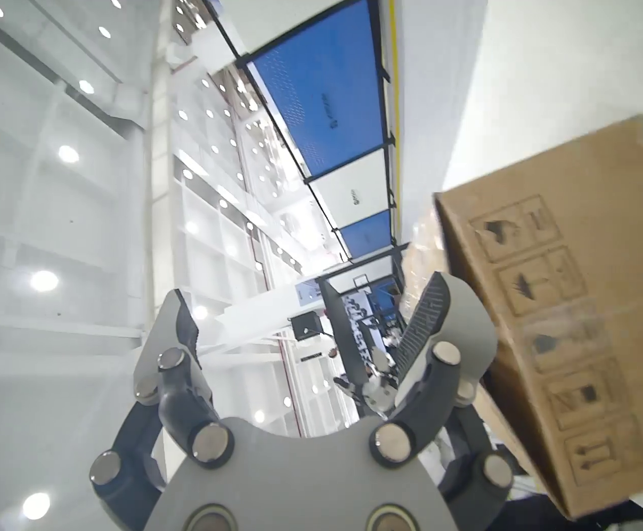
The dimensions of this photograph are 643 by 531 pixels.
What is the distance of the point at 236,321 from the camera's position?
4128 millimetres

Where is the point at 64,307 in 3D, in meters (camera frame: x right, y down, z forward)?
(-3.266, 0.541, 2.857)

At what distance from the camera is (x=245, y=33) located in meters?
1.631

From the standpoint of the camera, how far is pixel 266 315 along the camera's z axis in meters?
4.126

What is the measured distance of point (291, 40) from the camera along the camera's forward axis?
171.3 centimetres

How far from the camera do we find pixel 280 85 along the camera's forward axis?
1937mm

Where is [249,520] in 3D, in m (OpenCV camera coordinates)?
(-0.016, 0.059, 0.053)

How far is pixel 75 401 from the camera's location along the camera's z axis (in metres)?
2.505

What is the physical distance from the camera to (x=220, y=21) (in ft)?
5.021

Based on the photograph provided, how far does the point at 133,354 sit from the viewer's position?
3239 mm

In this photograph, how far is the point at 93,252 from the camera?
3.402 metres

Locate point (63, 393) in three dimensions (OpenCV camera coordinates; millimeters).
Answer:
(-2851, 1423, 2436)
